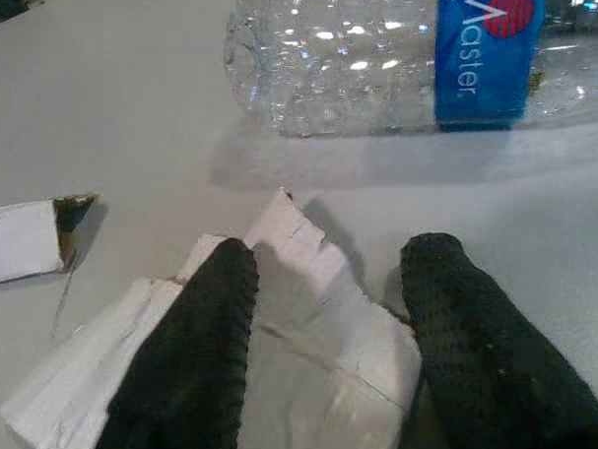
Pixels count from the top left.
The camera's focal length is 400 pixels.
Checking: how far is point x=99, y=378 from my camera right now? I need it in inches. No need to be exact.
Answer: 4
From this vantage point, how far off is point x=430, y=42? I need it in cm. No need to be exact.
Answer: 10
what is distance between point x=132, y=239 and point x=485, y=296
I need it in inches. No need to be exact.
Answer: 5
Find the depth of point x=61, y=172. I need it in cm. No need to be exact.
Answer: 20
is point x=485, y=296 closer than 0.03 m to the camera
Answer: No.
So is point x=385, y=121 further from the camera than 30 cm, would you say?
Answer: No.
